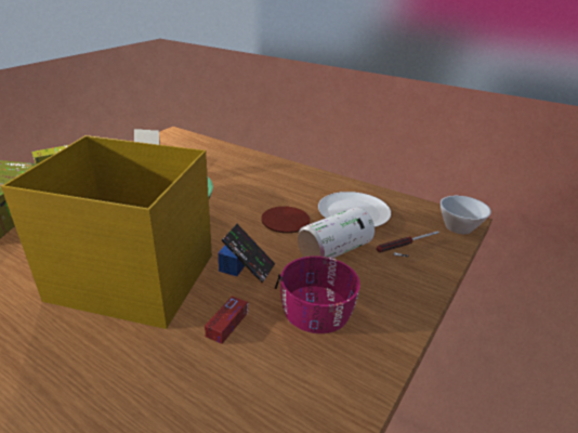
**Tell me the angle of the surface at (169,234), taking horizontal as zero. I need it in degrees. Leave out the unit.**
90

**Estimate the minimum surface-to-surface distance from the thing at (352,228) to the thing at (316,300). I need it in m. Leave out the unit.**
0.038

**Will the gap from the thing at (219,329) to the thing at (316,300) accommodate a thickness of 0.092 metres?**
Nope

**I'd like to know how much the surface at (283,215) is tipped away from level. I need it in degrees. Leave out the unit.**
0

